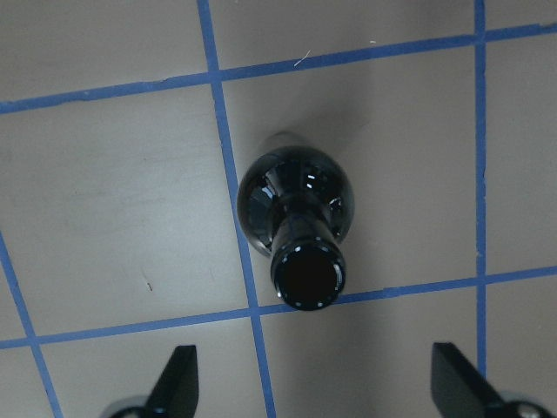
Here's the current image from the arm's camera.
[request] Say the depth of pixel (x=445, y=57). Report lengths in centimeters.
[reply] 36.2 centimeters
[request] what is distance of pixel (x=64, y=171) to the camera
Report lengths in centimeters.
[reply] 38.3 centimeters
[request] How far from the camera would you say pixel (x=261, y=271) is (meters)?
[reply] 0.413 meters
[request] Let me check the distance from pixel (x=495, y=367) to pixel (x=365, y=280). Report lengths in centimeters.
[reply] 18.5 centimeters
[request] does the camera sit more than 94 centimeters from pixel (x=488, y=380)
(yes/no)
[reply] no
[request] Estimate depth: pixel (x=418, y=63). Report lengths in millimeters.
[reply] 363 millimeters
